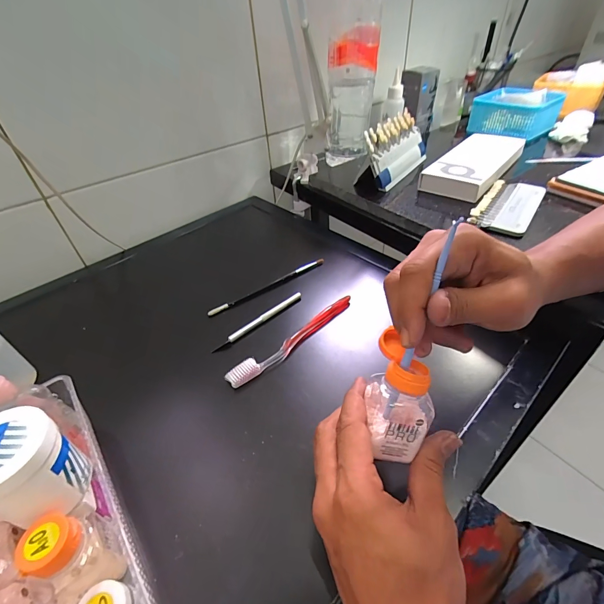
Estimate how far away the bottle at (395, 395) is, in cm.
25.3
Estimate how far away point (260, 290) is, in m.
0.472
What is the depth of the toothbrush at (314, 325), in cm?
39.6
